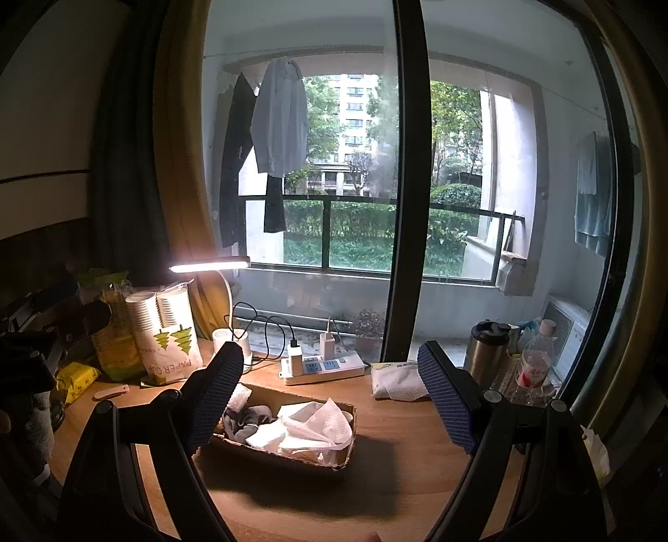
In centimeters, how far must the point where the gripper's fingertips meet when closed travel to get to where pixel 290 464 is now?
29.0

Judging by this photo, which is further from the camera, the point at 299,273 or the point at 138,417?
the point at 299,273

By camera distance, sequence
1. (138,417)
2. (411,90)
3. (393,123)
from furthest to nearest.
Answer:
(393,123)
(411,90)
(138,417)

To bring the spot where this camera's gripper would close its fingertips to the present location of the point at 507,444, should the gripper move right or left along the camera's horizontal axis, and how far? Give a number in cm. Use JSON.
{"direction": "right", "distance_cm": 5.1}

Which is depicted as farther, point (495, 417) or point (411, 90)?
point (411, 90)

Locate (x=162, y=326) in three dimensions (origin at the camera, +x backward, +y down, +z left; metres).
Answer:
(-0.454, 0.116, 0.357)

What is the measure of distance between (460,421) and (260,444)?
0.352 metres

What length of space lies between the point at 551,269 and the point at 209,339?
2.400 meters

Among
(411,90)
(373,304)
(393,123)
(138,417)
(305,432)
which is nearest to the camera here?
(138,417)

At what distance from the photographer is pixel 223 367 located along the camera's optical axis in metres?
0.093

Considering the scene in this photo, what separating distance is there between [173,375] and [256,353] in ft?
0.763

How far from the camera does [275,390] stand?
0.416 meters

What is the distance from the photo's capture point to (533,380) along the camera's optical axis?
31.6 centimetres

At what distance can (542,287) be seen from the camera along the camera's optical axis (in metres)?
1.648

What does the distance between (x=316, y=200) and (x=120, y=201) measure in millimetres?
521

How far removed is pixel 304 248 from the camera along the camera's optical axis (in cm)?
71.2

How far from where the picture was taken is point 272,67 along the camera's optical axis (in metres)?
0.564

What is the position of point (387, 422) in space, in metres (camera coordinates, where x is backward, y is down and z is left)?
(-0.425, 0.289, -0.111)

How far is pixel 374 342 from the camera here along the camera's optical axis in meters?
0.739

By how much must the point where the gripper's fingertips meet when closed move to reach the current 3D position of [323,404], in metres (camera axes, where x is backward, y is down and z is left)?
(-0.267, 0.189, 0.012)

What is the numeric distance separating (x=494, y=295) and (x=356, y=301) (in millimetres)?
1626

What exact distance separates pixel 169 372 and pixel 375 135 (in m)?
0.750

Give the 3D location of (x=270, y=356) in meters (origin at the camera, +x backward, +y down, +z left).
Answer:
(-0.629, 0.219, 0.153)

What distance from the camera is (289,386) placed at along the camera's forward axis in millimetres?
525

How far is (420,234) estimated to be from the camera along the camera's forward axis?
0.570 metres

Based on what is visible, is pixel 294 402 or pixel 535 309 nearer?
pixel 294 402

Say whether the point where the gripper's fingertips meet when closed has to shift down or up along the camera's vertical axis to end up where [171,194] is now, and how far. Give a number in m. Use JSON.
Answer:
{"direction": "up", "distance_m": 0.213}
